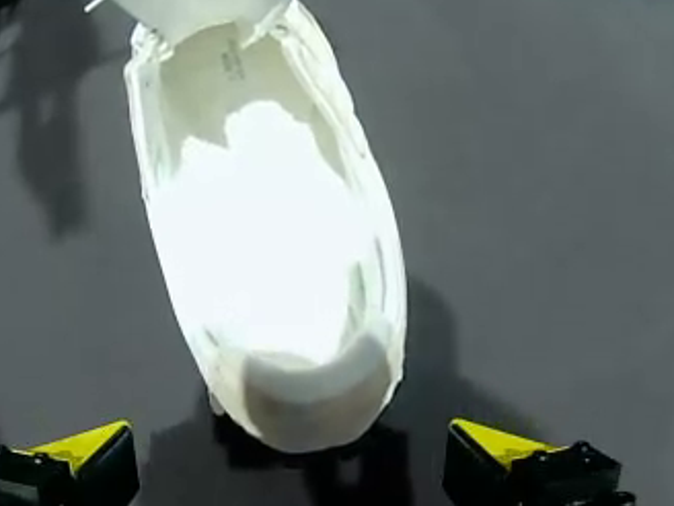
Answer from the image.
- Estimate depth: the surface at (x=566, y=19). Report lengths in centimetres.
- Its depth is about 29.9 centimeters.
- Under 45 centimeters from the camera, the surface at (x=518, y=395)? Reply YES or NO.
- YES
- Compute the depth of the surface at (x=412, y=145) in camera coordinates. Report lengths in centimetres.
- Approximately 25.0 centimeters.
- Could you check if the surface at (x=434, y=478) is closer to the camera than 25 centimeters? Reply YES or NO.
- YES
